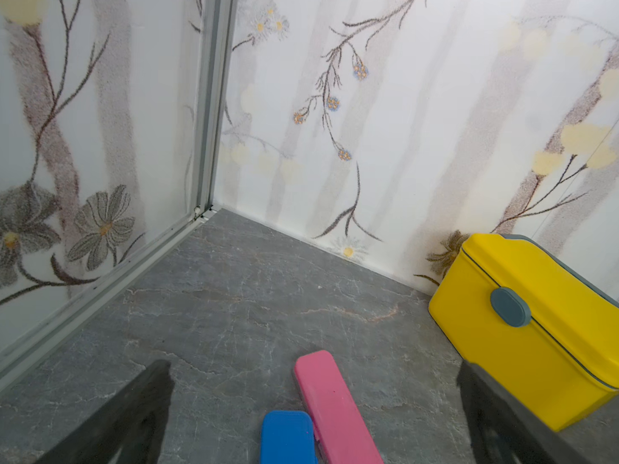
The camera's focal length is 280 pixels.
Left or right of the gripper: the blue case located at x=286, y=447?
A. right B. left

B.

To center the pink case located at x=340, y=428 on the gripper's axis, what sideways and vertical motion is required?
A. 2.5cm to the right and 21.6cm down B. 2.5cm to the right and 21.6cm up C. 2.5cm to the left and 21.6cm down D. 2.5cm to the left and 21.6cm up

A.

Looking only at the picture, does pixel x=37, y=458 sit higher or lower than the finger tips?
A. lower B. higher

A.

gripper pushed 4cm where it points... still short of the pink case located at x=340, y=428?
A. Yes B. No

A.

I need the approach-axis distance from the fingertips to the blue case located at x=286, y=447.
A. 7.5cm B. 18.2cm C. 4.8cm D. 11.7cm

A.

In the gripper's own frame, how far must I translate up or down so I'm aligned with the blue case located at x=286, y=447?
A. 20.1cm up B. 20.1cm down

B.

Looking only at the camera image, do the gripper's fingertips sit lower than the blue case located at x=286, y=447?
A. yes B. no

B.

